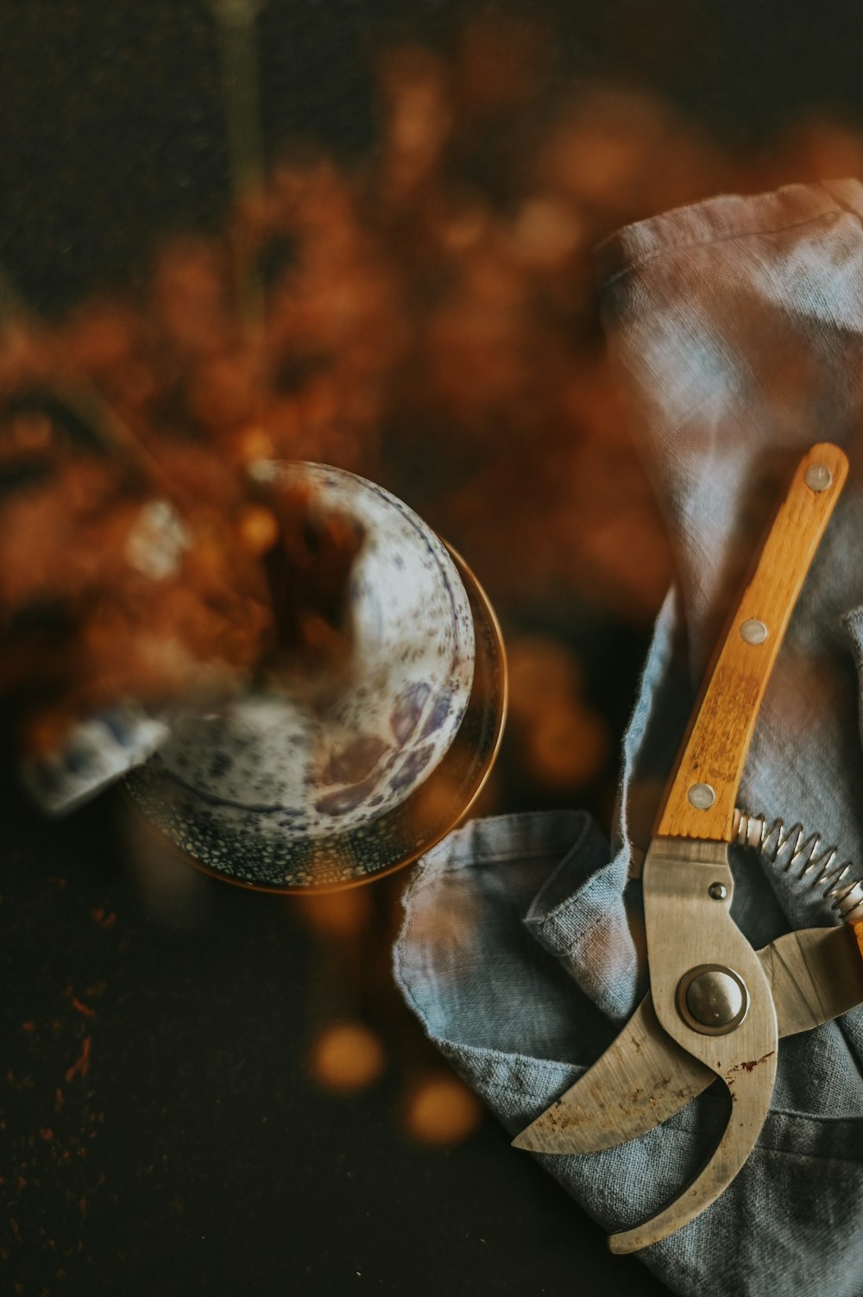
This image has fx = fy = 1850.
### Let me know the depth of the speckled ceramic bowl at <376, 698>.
About 419mm from the camera.

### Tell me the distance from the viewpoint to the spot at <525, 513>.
Its depth is about 521mm.

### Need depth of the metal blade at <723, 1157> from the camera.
The camera is 471mm from the metal blade at <723, 1157>.

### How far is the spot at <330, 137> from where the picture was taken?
541mm.

